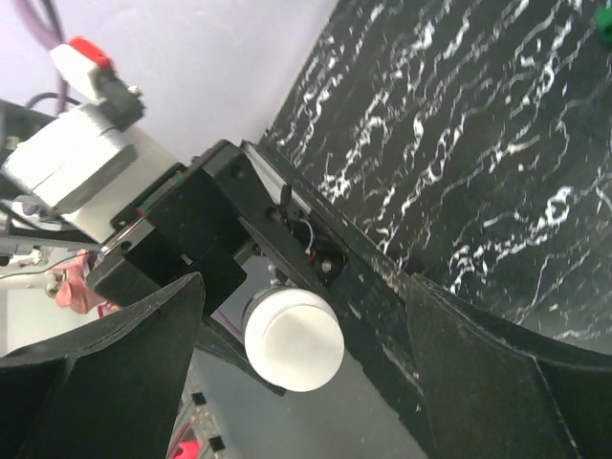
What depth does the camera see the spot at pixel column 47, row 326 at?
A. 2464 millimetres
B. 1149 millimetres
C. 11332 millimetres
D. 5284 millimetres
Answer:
A.
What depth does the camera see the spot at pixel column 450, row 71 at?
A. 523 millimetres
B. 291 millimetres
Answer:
A.
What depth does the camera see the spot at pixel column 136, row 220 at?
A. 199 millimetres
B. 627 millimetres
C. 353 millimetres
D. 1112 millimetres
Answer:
A.
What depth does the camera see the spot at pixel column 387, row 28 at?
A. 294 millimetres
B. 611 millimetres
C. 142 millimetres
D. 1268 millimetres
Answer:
B.
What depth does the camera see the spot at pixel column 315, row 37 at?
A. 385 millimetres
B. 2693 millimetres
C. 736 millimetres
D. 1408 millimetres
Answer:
C.
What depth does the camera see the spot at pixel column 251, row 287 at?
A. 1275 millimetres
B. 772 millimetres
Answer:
B.
